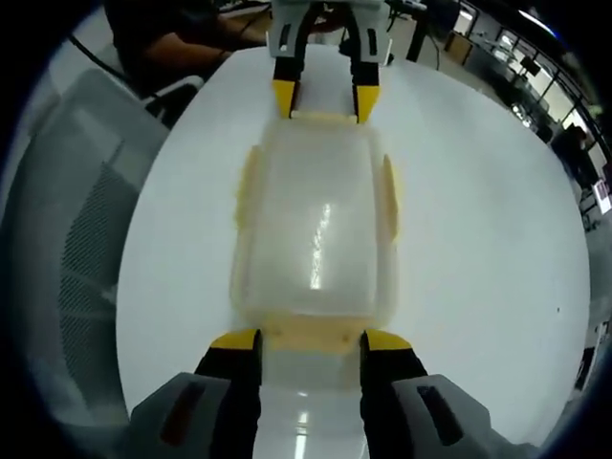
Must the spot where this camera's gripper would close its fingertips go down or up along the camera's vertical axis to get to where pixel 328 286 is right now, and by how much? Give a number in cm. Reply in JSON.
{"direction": "up", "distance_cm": 2.4}

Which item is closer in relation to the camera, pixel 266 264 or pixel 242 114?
pixel 266 264

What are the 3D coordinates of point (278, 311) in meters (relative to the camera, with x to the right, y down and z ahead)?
(-0.018, 0.047, 0.117)

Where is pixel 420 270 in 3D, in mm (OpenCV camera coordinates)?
(84, 26, 135)

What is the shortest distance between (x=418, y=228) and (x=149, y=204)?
0.245 m

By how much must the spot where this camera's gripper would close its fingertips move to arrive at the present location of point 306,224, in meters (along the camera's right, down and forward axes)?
(-0.013, -0.062, 0.005)

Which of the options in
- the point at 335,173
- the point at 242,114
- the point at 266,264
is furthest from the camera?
the point at 242,114

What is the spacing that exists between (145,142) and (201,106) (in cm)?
8.6

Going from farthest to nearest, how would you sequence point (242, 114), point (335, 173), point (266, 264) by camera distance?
point (242, 114) > point (335, 173) > point (266, 264)

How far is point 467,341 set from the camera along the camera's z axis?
0.114m

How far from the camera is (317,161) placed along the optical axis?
0.521ft

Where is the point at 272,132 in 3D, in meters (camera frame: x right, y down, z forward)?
(-0.035, -0.098, 0.174)

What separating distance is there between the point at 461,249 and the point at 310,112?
7.56 inches

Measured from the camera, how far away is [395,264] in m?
0.136

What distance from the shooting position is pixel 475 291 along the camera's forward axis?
12.8 centimetres

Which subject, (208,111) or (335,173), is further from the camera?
(208,111)

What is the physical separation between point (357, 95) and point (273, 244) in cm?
14.4

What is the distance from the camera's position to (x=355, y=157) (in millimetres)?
165

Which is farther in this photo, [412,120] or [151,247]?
[412,120]

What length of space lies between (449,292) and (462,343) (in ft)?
0.164

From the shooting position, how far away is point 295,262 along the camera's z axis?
0.124 metres

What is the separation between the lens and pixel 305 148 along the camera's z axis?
0.164 meters

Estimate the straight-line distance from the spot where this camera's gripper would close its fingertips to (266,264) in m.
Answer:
0.053

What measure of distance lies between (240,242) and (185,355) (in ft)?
0.332

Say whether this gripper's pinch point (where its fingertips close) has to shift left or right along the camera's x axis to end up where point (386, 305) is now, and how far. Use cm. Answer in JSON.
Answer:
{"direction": "right", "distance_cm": 4.2}

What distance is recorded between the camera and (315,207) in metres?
0.136

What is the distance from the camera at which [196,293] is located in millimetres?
129
